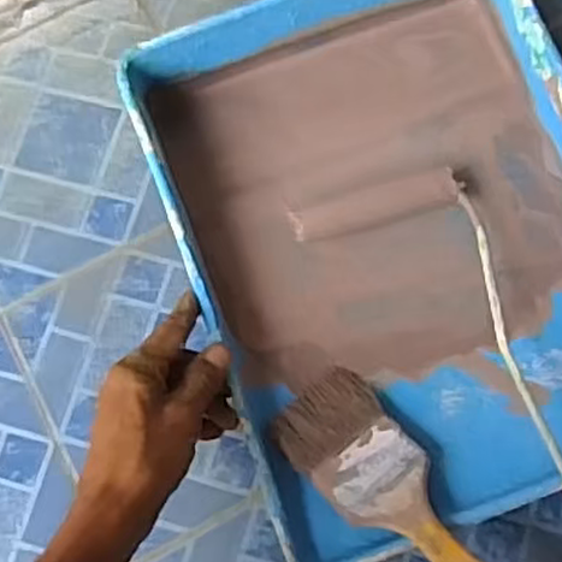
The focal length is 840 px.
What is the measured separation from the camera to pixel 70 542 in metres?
0.397

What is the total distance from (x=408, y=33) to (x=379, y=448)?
1.023 ft

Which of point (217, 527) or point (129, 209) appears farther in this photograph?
point (129, 209)

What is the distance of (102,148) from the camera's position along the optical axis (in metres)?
0.639

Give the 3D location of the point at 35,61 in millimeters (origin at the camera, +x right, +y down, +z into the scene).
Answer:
(-190, -170, 659)

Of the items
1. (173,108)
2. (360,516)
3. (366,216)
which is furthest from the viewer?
(173,108)

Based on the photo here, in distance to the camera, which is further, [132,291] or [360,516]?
[132,291]

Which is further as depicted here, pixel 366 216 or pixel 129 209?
pixel 129 209

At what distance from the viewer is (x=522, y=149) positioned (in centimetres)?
57.9

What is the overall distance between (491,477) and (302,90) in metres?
0.307

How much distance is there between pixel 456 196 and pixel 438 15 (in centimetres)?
15.8

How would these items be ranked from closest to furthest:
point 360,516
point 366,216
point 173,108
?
point 360,516, point 366,216, point 173,108

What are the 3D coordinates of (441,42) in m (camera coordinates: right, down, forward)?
(0.118, -0.176, 0.615)

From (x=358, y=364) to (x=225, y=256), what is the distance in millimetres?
117

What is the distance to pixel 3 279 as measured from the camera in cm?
61.5

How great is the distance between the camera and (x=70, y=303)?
606 mm

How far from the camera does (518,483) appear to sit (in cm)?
50.3

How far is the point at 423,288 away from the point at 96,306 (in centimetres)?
23.1

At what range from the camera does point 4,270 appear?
24.24 inches

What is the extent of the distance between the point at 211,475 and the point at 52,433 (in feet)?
0.378

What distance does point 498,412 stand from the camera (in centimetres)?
52.2

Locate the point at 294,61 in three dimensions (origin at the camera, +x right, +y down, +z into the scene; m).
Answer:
(0.010, -0.164, 0.630)

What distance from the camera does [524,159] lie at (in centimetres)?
57.7
